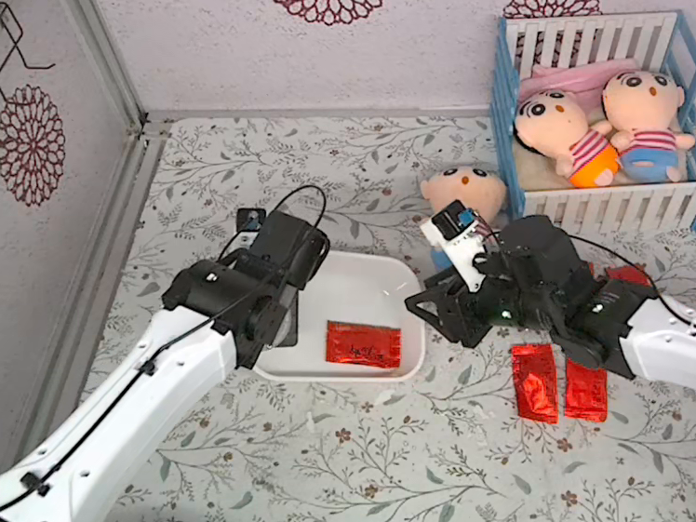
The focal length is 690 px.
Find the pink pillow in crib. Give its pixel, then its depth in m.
(584, 81), 1.136 m
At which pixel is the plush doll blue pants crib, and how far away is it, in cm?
(646, 104), 102.7 cm
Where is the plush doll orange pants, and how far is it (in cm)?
(550, 123), 104.5 cm
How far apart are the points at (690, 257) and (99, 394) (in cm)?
85.0
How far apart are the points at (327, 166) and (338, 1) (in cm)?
27.1
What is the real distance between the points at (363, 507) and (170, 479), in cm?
24.0
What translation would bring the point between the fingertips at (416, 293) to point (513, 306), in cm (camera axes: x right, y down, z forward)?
10.2, -0.4, -10.3
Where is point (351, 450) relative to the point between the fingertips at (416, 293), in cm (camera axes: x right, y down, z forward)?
-8.3, 20.6, 5.0
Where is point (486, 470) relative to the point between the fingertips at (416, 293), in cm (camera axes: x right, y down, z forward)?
8.5, 22.2, 2.9
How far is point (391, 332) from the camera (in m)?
0.95
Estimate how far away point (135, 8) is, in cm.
111.3
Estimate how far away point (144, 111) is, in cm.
127.0
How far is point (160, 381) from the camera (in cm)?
49.1
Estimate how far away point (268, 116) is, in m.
1.24
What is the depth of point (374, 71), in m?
1.22
